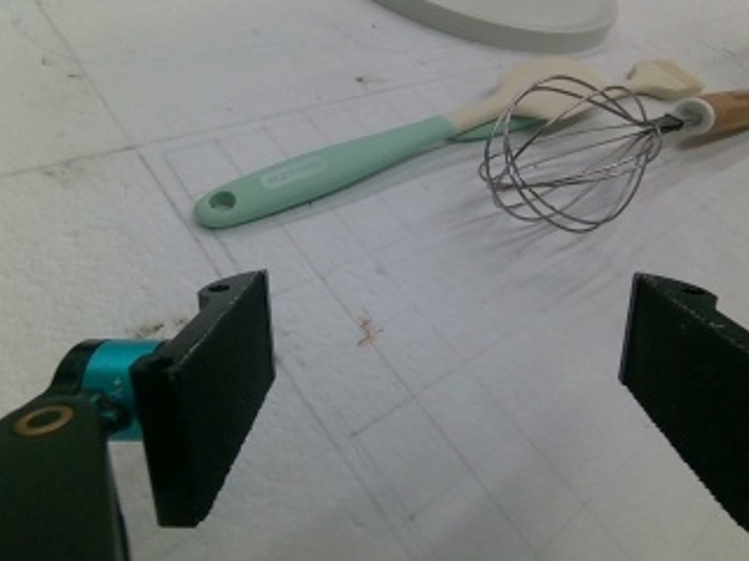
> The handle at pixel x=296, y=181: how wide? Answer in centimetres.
~1.6 cm
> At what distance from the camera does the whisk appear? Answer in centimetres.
~24.0 cm
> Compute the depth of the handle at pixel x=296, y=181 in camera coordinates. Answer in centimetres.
~16.8 cm
